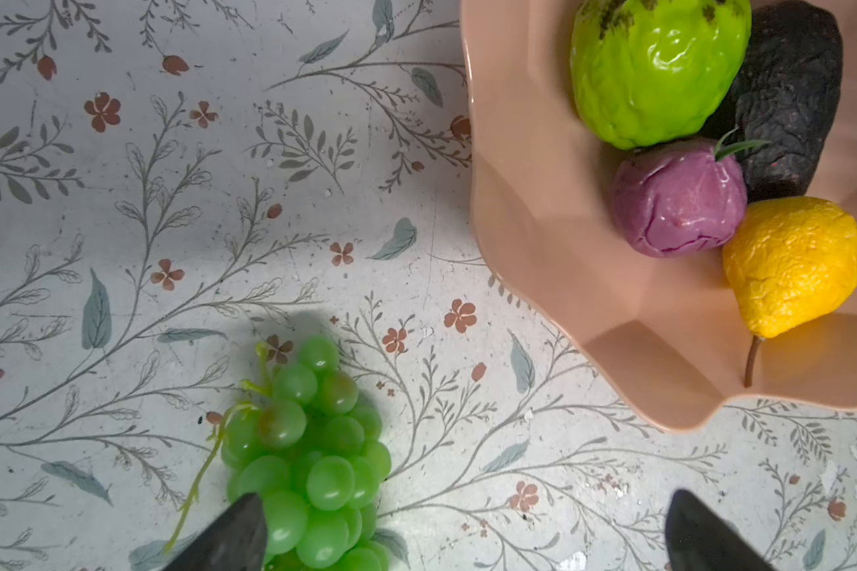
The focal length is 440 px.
> Rotate this image 180 degrees: would the dark avocado then appear higher than the small purple fruit @ (679, 194)?
No
> Printing this photo line by line beginning at the top, would the dark avocado start printing later than the small purple fruit @ (679, 194)?
No
> If a pan meant to centre the small purple fruit @ (679, 194) went the wrong way, which edge of the view would the small purple fruit @ (679, 194) drift toward, left or right?
Right
> Would a small rightward step of the gripper, as seen by the wrist camera, shrink its side-to-side gap to the lime-green fruit @ (662, 27)?
Yes
> Which edge of the photo, left or right, is the small purple fruit @ (679, 194) nearer to?
Right
